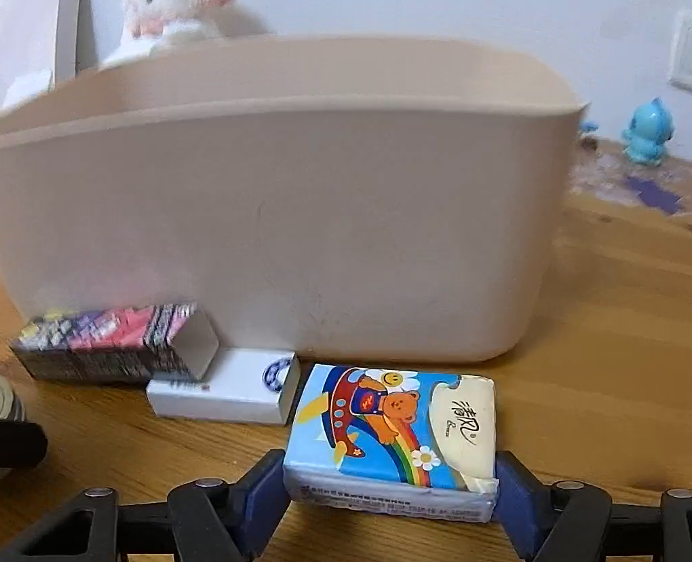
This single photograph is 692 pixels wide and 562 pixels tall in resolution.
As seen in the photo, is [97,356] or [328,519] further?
[97,356]

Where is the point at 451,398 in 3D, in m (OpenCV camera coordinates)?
(0.029, 0.033, 0.137)

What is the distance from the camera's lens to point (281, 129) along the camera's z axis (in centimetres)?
14.8

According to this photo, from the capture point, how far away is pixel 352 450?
12.6 centimetres

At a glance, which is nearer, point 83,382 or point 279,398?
point 279,398

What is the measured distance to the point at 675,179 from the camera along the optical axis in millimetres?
417

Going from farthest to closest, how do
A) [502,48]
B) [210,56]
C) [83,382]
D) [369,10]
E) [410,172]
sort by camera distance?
1. [369,10]
2. [210,56]
3. [502,48]
4. [83,382]
5. [410,172]

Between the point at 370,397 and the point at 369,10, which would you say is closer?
the point at 370,397

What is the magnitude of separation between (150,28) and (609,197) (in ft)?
1.648

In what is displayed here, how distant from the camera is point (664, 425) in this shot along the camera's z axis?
0.588 ft

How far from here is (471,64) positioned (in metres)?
0.301

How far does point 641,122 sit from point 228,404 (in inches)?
18.43

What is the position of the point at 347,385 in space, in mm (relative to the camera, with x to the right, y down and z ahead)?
(0, 30, 144)

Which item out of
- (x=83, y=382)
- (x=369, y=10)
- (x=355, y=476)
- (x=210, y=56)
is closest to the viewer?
(x=355, y=476)

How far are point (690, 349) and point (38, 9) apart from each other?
2.812 ft

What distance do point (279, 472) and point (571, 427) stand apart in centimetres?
12.5

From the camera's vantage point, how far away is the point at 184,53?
12.76 inches

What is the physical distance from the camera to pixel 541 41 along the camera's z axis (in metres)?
0.480

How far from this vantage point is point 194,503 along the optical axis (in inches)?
3.39

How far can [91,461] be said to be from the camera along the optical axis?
179mm

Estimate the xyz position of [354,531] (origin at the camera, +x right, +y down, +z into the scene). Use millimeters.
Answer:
(2, 82, 152)

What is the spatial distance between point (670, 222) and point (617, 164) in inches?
4.73

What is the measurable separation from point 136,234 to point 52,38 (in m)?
0.627
